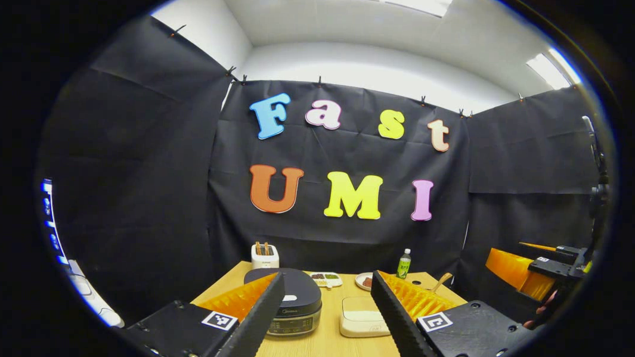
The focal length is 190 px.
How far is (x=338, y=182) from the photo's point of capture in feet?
3.545

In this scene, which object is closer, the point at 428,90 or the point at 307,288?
the point at 307,288

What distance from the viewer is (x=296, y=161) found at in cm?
109.9

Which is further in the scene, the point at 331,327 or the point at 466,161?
the point at 466,161

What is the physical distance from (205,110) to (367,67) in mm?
1219

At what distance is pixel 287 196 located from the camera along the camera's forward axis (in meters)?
1.067

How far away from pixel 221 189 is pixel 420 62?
206.1cm

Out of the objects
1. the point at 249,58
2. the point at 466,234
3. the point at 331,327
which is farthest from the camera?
the point at 249,58

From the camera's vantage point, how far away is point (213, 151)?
1028 millimetres

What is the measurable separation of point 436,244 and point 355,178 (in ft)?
2.316

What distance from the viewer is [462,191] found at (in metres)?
0.969

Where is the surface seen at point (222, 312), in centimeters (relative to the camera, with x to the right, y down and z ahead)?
(-5.6, 8.1, 6.9)

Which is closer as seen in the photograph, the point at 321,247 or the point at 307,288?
the point at 307,288

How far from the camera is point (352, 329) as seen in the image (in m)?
0.347

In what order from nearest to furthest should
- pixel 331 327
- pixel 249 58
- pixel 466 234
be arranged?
pixel 331 327, pixel 466 234, pixel 249 58

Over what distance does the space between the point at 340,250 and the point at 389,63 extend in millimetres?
1702

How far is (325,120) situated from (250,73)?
29.52 inches

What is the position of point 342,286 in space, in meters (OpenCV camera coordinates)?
(0.104, 0.557, 0.732)

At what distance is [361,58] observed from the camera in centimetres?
125.3

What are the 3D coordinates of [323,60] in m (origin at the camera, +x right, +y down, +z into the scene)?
(0.020, -1.057, 1.226)

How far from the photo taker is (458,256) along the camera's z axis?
35.13 inches

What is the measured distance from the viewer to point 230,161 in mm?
1055

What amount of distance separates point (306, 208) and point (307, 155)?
1.138 ft
